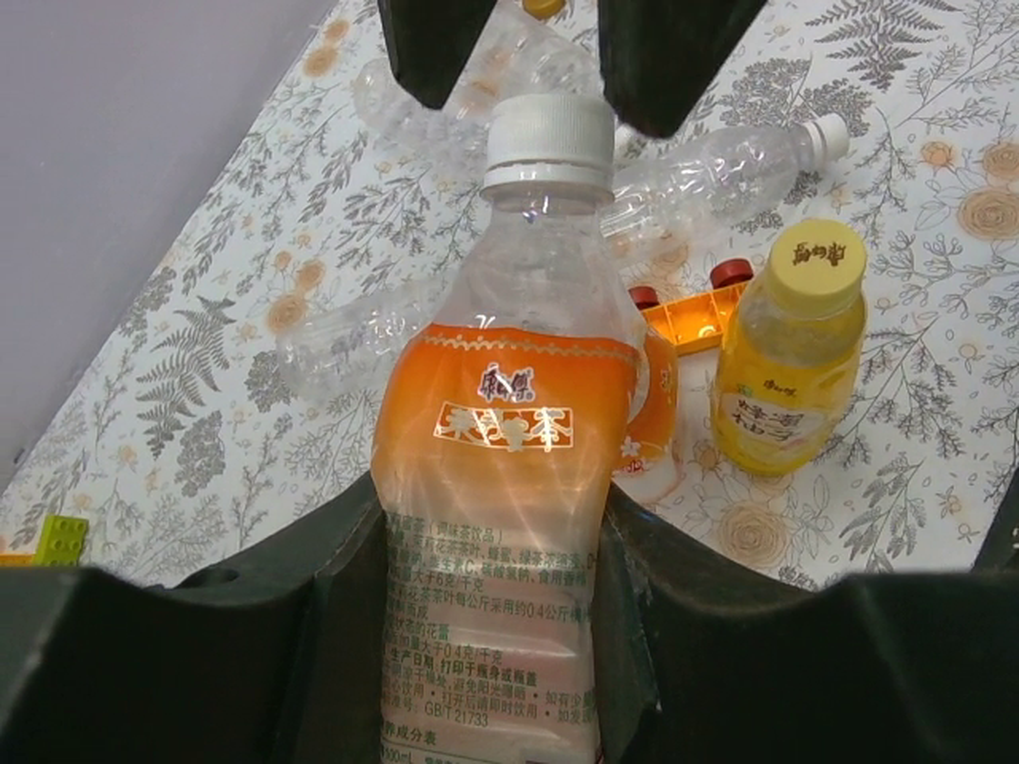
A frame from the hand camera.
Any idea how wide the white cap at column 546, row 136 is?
about 1.9 centimetres

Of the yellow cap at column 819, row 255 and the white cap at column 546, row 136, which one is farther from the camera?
the yellow cap

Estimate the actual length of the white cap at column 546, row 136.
about 2.8 centimetres

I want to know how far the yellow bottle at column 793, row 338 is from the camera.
about 22.7 centimetres

